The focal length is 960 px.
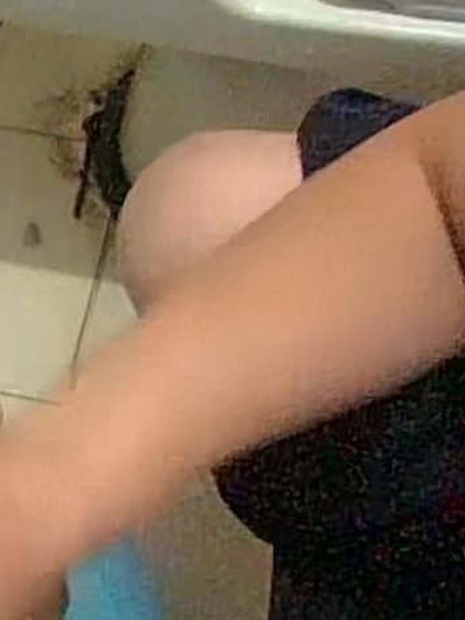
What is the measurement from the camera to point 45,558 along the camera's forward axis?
30.0cm

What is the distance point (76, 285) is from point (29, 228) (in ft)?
0.260

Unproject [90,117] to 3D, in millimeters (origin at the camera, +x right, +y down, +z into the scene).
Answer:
(-154, -210, 1024)

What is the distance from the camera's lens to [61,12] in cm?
59.4

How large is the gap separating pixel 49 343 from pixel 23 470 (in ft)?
2.125

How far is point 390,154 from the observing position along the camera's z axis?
39.5cm

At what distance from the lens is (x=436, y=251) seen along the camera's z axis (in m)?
0.369

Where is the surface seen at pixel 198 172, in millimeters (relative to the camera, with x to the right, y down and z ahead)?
(-17, -67, 465)

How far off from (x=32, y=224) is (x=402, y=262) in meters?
0.662

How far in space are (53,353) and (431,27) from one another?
502 mm

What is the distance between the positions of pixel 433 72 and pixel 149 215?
0.239m

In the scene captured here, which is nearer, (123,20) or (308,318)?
(308,318)

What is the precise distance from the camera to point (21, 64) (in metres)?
1.006

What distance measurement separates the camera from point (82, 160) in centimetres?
99.5

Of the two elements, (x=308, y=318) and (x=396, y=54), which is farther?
(x=396, y=54)

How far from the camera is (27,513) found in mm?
300

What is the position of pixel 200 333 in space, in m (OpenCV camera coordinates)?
(-0.012, 0.008, 0.347)

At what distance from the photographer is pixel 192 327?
348 mm

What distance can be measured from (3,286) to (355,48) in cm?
48.1

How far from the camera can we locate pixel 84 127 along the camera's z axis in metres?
1.023
